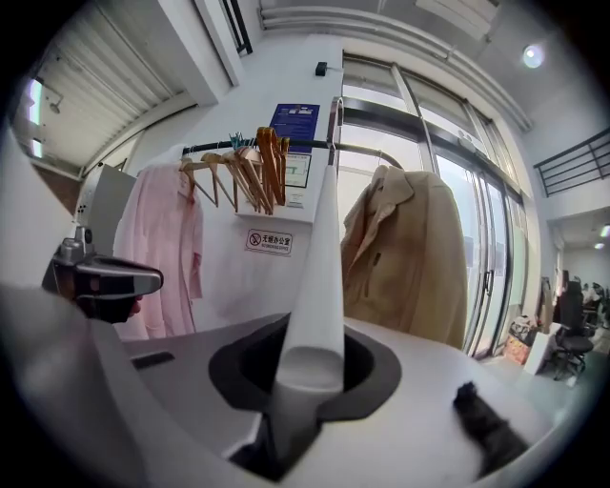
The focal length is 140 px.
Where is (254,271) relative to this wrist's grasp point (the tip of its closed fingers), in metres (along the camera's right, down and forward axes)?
(-0.277, 0.097, 0.628)

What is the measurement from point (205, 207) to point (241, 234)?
1.089ft

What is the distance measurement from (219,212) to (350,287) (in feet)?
2.673

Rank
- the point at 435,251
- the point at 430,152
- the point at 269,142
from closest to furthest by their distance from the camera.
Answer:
1. the point at 435,251
2. the point at 269,142
3. the point at 430,152

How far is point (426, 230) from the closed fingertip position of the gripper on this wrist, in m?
0.252

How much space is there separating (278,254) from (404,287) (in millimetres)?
600

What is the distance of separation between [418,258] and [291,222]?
610mm

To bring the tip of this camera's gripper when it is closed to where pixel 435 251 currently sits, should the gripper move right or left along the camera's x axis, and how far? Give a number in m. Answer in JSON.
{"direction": "right", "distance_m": 0.190}

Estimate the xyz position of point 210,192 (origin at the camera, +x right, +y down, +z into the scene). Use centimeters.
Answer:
(-59.3, -31.2, 75.6)

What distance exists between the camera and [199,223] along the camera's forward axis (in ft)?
2.013

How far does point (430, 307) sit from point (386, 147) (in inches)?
62.49

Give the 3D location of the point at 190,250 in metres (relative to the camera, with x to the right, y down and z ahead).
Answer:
(-0.543, 0.033, 0.560)

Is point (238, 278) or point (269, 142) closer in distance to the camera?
point (269, 142)

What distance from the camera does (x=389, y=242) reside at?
0.983ft

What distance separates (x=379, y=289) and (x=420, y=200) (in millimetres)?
202

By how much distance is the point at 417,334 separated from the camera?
155 mm

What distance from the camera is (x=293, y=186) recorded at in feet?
2.370

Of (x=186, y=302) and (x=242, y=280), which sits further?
(x=242, y=280)

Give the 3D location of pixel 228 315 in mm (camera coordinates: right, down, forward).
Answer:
(-454, 420, 716)

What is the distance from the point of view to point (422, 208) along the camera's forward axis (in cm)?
22.4

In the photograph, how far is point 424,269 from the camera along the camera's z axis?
0.175 metres

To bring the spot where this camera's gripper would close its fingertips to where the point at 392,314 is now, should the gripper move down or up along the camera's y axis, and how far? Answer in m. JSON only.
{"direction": "down", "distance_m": 0.087}

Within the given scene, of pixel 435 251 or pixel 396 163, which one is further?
pixel 396 163

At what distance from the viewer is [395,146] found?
1170mm

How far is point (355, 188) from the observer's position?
1.096 metres

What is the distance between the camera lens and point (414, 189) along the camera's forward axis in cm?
24.5

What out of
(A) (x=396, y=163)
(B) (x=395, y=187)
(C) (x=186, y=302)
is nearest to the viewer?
(B) (x=395, y=187)
